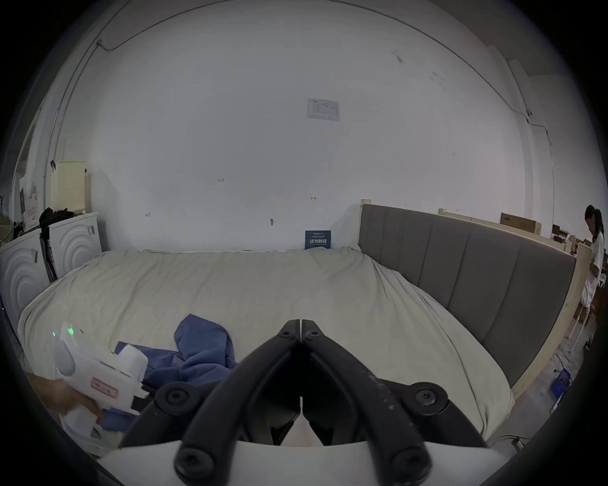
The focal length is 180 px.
what is distance of the point at <364, 133> to the camera

Its depth is about 1.068 metres.

In this image, is the point at <267, 287> over 1 metre away from the camera?

No

Work out how far the point at <209, 114> is from the camera's viewpoint.

Depth: 0.892 metres.

From where the camera stands, is the point at <386, 231> or the point at <408, 237> closer?

The point at <408, 237>, by the look of it.

Which is nearer in depth, the point at <220, 96> or the point at <295, 340>?

The point at <295, 340> sits closer.

I'm wondering how far the point at <220, 96> is from the point at <267, 287>.

They're about 1.264 metres apart.

